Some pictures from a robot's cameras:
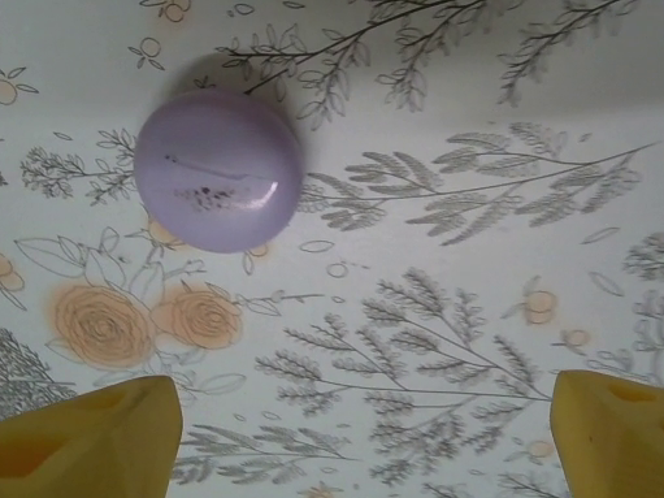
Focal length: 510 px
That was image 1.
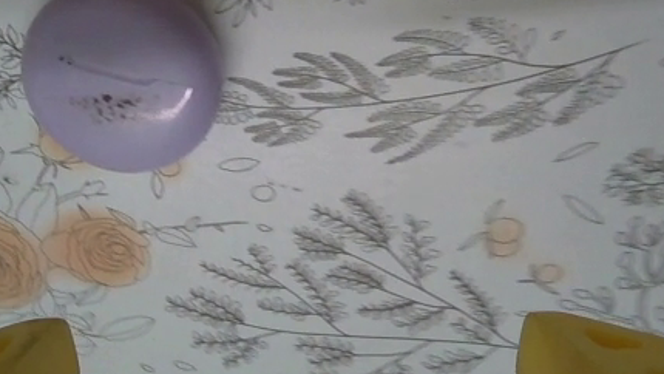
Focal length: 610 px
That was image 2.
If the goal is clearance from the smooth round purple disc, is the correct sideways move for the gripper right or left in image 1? Right
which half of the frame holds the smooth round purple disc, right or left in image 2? Left
